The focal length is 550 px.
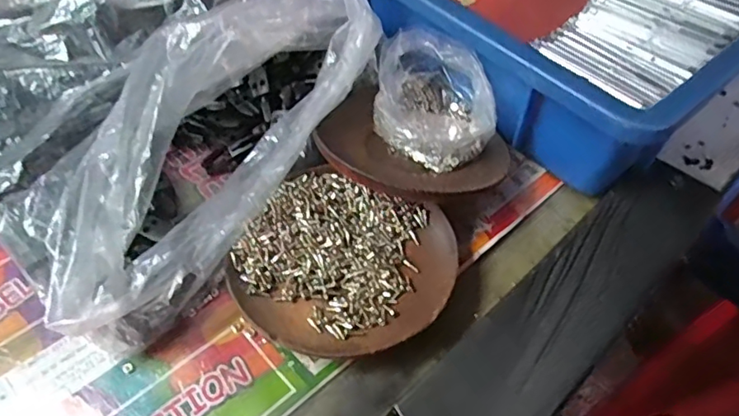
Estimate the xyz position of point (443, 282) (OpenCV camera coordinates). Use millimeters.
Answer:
(36, 37, 272)

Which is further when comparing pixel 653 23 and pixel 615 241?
pixel 653 23

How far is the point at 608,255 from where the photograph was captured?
295 mm

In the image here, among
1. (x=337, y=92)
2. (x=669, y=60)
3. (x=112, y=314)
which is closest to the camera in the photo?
(x=112, y=314)

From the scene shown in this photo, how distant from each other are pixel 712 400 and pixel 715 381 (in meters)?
0.02

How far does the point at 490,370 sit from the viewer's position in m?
0.26

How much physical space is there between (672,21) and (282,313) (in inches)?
12.37

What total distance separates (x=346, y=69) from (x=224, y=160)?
0.09 metres

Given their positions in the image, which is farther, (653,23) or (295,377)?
(653,23)

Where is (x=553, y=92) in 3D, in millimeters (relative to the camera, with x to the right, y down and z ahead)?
(95, -59, 283)

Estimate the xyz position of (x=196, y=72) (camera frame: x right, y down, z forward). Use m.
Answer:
(-0.100, -0.079, 0.320)

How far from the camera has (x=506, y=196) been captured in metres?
0.33

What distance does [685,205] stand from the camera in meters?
0.32

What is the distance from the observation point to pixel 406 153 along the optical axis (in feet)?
1.07

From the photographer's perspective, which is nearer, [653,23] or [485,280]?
[485,280]

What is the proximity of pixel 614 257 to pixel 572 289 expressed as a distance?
0.03 meters

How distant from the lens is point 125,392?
9.97 inches

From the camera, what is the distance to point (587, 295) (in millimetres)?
281

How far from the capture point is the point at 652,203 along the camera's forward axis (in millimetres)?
317

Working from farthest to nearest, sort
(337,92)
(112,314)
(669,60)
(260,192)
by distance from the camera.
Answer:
(669,60)
(337,92)
(260,192)
(112,314)

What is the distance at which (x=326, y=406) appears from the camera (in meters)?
0.24

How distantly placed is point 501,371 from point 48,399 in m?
0.21

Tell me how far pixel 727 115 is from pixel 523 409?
10.84 inches
